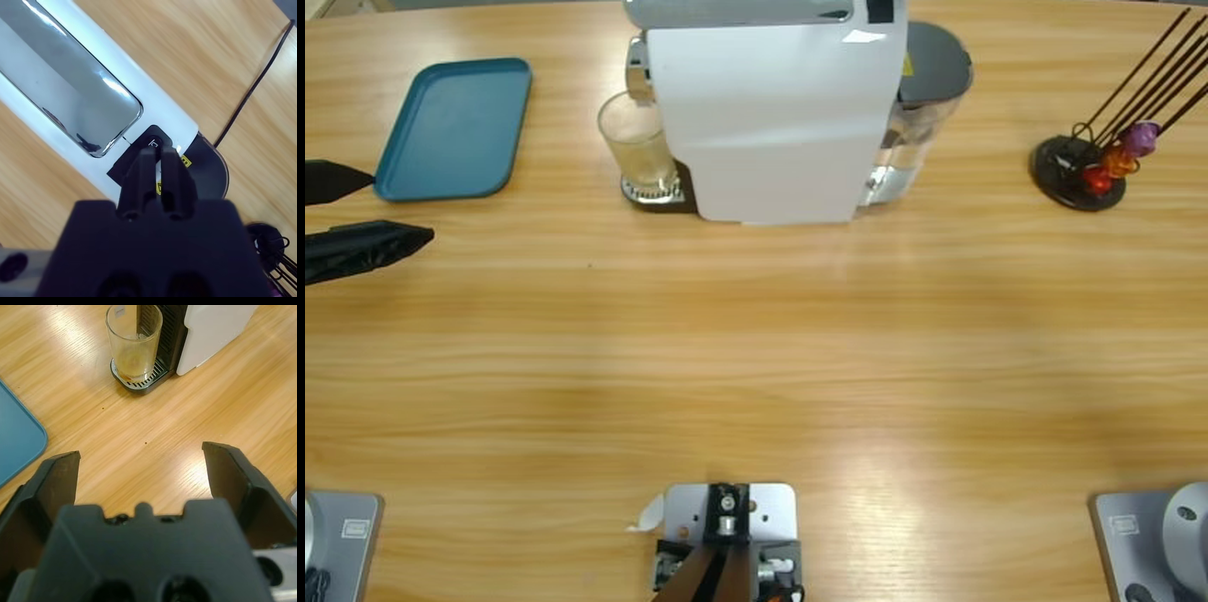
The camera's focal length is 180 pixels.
Q1. Looking at this photo, what's the depth of pixel <204, 434>?
A1. In this image, the depth of pixel <204, 434> is roughly 32.4 cm.

Q2. Let me know the depth of the drip grate seen at <150, 383>.
A2. The range from the camera to the drip grate seen at <150, 383> is 31.7 cm.

Q3. how far is it the drip grate seen at <150, 383> to pixel <108, 392>
A3. The real-world distance between the drip grate seen at <150, 383> and pixel <108, 392> is approximately 7.7 cm.

Q4. depth of pixel <160, 387>
A4. The distance from the camera to pixel <160, 387> comes out to 34.4 cm.

Q5. farther from camera: pixel <240, 415> or pixel <131, 472>?
A5. Of the two, pixel <240, 415> and pixel <131, 472>, the farther is pixel <240, 415>.

Q6. Report the depth value at pixel <13, 413>.
A6. Seen from the camera, pixel <13, 413> lies at a depth of 30.6 cm.

